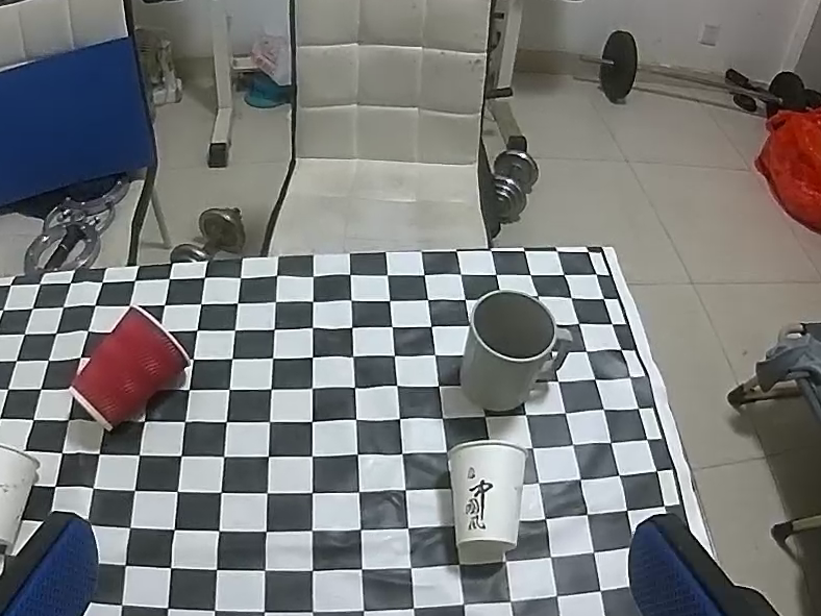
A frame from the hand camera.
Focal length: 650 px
After a horizontal flip of the picture, which one should I tell a viewer is the rightmost, the red cup near <138, 358> or the grey mug?
the red cup
Interpolating halfway from the red cup near <138, 358> toward the white paper cup near <484, 471>, is the new point to the left or right of where you started?
right
If a printer prints this photo starting from its top edge, which of the white paper cup near <484, 471> or the grey mug gets printed first?
the grey mug
